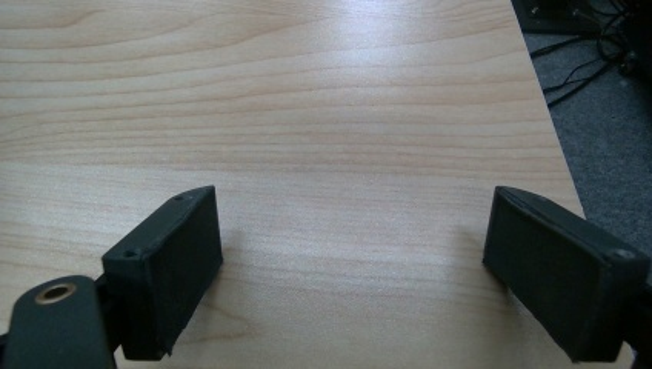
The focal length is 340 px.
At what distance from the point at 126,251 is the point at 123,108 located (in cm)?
9.1

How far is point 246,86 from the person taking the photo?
0.442 feet

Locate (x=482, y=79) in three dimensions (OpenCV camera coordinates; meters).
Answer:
(0.064, -0.043, 0.136)

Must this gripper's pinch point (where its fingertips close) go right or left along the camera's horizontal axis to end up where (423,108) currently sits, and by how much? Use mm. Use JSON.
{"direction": "right", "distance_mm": 29}

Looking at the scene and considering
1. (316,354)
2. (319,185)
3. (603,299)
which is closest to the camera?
(603,299)

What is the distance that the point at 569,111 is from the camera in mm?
976

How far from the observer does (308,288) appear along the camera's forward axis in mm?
97

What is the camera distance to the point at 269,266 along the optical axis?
0.100 m

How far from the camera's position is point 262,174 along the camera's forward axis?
115 mm

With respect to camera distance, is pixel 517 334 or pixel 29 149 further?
pixel 29 149

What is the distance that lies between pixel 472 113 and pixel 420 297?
0.242ft

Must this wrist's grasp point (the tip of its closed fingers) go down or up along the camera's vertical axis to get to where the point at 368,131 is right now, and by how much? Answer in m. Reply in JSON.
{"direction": "up", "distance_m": 0.026}

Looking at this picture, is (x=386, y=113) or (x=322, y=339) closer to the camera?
(x=322, y=339)

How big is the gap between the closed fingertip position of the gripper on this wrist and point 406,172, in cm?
2.2

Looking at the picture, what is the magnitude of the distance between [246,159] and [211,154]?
13mm

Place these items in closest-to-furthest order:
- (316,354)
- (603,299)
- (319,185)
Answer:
(603,299), (316,354), (319,185)

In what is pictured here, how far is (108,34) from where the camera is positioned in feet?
0.492

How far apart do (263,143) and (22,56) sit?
0.118m

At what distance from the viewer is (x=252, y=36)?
5.87 inches

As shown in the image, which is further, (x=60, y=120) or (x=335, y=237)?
(x=60, y=120)

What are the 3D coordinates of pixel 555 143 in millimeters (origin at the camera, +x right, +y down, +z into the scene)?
(84, -15, 120)

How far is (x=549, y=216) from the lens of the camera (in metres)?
0.071

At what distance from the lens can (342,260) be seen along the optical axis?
10.1 centimetres

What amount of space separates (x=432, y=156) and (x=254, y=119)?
2.64 inches

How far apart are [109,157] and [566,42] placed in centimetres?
141.1

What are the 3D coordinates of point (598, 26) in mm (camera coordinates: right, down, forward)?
(899, -518, 1092)

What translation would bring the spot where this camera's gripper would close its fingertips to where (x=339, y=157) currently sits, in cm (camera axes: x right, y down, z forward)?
(-0.4, -1.6, 0.6)
